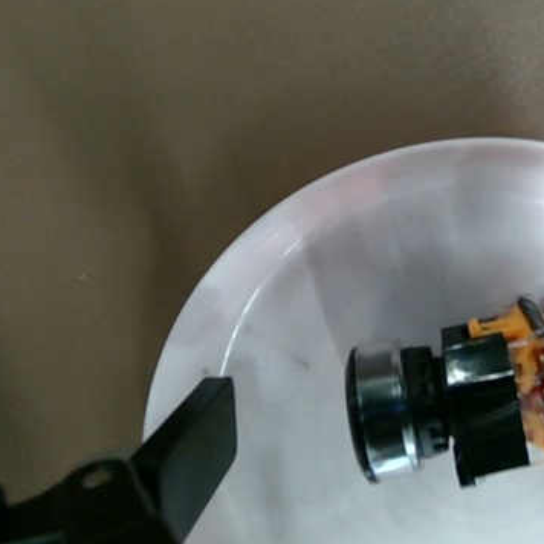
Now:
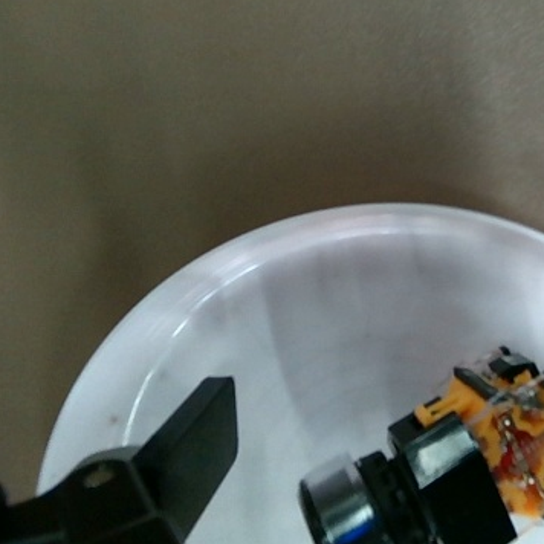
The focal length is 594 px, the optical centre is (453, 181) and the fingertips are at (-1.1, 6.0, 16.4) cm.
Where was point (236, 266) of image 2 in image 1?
[292, 225]
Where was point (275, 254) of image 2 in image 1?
[328, 210]
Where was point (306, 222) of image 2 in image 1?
[353, 172]
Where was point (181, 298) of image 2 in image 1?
[245, 261]
